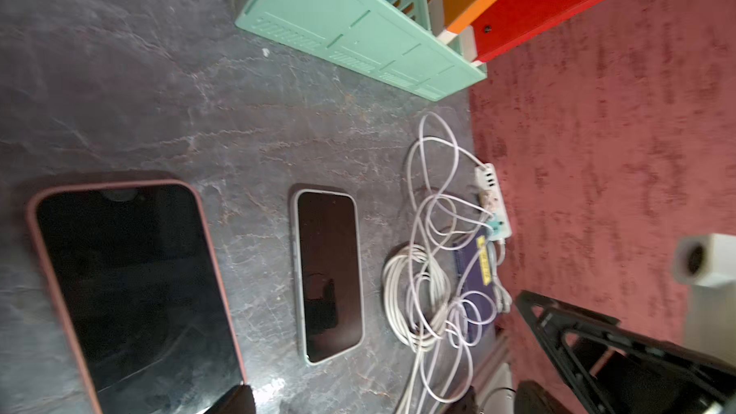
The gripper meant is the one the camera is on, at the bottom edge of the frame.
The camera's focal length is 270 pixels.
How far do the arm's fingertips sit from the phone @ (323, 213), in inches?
8
